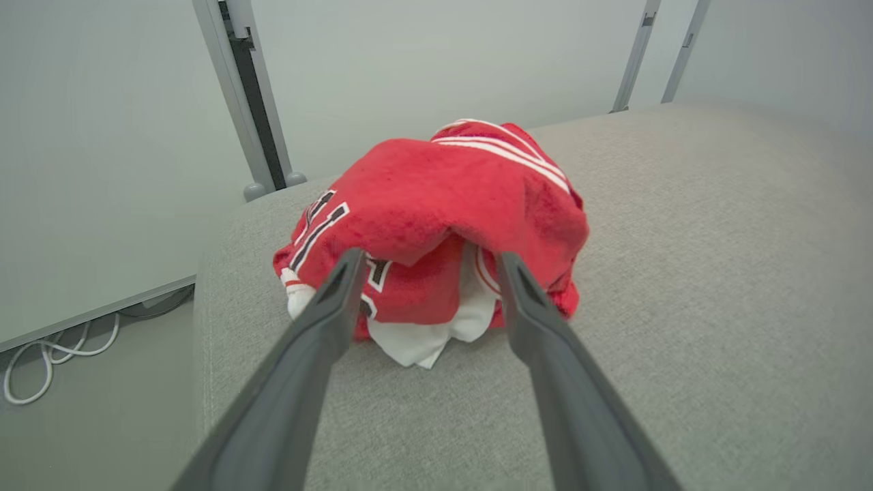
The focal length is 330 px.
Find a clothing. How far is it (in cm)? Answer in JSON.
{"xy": [443, 198], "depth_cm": 14.7}
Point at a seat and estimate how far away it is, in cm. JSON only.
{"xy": [681, 273], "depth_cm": 27.5}
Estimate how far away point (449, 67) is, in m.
0.73
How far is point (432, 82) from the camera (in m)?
0.73
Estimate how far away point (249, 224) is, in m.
0.36
